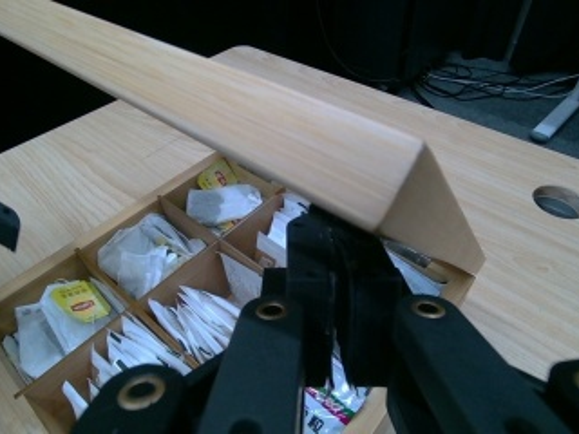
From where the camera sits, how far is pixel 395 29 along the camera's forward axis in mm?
1616

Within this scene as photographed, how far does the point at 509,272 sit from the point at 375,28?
1.579 metres

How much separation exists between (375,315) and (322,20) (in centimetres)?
185.7

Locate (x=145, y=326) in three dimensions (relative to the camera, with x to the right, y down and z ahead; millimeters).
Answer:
(-83, 63, 228)

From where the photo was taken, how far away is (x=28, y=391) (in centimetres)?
20.3

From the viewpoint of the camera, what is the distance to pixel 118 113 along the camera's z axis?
1.776 feet

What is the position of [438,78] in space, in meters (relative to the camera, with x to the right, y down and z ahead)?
(0.750, -0.696, 1.964)

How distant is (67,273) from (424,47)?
1945 mm

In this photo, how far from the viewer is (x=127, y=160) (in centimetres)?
46.4

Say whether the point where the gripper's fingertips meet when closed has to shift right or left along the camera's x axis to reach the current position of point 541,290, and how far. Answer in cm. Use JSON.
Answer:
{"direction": "right", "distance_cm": 19.7}

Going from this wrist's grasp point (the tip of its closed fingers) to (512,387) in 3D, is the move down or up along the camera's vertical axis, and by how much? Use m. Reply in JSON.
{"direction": "down", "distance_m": 0.016}

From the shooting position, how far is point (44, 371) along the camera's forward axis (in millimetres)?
225

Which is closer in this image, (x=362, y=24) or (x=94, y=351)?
(x=94, y=351)

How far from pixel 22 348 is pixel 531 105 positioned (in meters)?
2.059

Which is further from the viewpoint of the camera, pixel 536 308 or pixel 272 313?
pixel 536 308

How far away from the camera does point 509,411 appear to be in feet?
0.158

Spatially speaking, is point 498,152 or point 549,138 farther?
point 549,138

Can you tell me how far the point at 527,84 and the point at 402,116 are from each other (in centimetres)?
179.8

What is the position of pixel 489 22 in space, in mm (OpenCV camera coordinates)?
(1023, -995, 1989)

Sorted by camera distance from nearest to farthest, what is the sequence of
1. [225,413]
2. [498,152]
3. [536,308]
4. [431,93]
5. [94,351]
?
[225,413]
[94,351]
[536,308]
[498,152]
[431,93]

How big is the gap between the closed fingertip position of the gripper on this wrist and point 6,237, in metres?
0.183

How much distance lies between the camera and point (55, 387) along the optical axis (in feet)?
0.702

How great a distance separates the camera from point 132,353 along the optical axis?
8.53 inches

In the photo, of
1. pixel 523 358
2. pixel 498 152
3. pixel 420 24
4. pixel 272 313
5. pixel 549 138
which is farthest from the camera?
pixel 420 24

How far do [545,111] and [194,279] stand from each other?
6.420 ft

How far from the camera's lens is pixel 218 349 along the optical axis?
221mm

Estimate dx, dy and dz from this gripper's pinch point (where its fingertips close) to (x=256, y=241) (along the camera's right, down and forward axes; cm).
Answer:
(-3.4, 1.2, 17.9)
